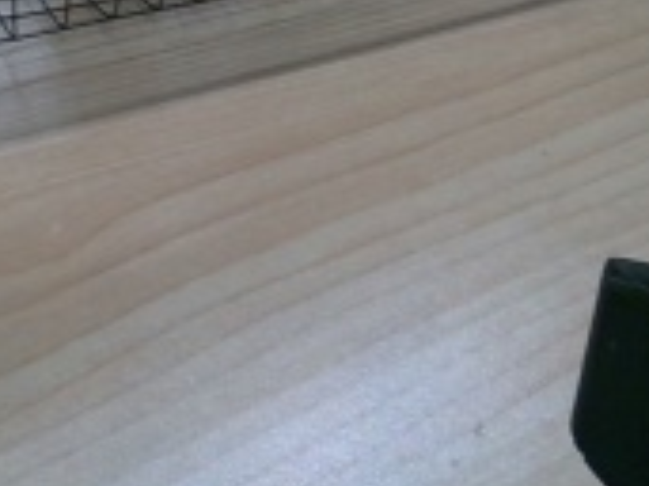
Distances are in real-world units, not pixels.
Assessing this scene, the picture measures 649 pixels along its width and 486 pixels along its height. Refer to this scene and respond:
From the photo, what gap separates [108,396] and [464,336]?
73mm

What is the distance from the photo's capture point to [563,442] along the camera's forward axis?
16.2cm

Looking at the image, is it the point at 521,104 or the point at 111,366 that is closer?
the point at 111,366

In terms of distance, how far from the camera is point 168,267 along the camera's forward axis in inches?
6.63

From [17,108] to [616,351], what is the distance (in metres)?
0.146

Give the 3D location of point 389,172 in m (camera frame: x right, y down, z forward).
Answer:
(0.014, -0.016, 0.201)

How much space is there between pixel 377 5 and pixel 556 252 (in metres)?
0.095

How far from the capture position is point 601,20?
26.6cm

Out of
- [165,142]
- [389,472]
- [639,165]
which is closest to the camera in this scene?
[389,472]

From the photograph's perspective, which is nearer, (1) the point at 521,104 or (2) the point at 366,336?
(2) the point at 366,336

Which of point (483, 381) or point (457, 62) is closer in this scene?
point (483, 381)

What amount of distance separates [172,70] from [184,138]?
2.6 cm

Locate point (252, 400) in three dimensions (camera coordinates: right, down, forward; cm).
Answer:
(-1.4, 2.9, 15.2)

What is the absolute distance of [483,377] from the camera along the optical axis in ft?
0.549

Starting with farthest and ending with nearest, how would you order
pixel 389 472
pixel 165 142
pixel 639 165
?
pixel 639 165
pixel 165 142
pixel 389 472

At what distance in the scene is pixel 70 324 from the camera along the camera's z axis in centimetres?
15.3

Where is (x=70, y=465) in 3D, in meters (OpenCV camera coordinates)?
(-0.044, 0.038, 0.135)

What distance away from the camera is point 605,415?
100 mm

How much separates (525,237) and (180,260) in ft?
0.259

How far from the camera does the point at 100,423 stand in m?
0.141

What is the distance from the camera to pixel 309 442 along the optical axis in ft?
0.489

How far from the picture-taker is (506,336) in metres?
0.176
